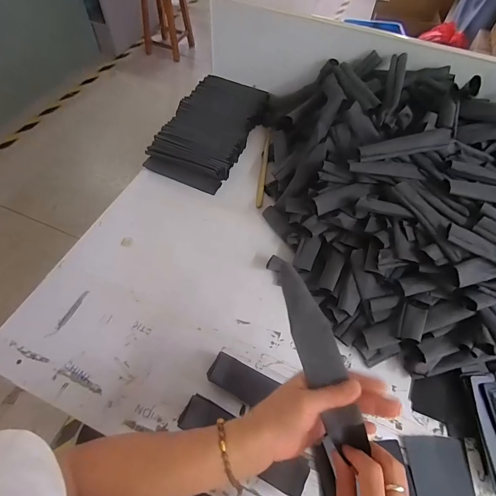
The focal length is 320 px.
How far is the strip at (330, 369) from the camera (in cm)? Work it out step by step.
Edge pixels: (289, 263), (349, 445)
True span ~ 21.3 cm
Apparent span = sqrt((349 - 289)**2 + (445 - 263)**2) = 192 px
Depth = focal length * true span / apparent span = 320 * 21.3 / 192 = 35.5 cm
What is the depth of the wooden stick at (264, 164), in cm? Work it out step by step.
Edge pixels: (268, 129), (258, 208)
True span ~ 19.9 cm
Apparent span = sqrt((268 - 258)**2 + (208 - 129)**2) = 80 px
Depth = focal length * true span / apparent span = 320 * 19.9 / 80 = 79.6 cm
